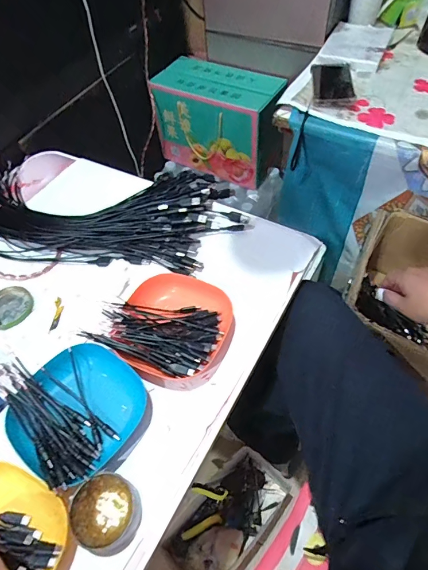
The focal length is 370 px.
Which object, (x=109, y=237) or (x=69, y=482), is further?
(x=109, y=237)

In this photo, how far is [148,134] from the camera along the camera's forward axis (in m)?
1.050

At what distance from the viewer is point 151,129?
1.049 metres

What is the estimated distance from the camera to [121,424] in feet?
1.382

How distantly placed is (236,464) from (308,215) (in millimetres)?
588

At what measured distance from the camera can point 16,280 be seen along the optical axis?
55.7cm

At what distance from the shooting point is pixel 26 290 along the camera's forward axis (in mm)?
546

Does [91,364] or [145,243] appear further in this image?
[145,243]

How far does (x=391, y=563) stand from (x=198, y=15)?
1132 millimetres

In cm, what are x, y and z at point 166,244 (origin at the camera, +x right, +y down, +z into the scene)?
(-7.3, -6.1, 56.7)

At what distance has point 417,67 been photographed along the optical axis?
2.622ft

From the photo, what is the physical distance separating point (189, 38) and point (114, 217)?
0.704 meters

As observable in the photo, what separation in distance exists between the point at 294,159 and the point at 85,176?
16.67 inches

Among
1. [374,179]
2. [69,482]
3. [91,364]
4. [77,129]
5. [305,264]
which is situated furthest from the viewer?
[77,129]

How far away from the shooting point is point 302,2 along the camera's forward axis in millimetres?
819

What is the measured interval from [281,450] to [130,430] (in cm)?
47.1

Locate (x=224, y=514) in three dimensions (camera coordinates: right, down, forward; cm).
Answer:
(2.2, 47.3, 76.9)

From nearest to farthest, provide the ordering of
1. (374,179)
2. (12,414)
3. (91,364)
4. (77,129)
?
(12,414) → (91,364) → (374,179) → (77,129)

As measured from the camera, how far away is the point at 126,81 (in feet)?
2.888

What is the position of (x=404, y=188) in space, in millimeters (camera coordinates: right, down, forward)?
(363, -183, 711)

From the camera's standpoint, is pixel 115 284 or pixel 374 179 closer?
pixel 115 284

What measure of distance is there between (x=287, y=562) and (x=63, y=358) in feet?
1.300

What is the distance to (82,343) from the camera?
45.8cm
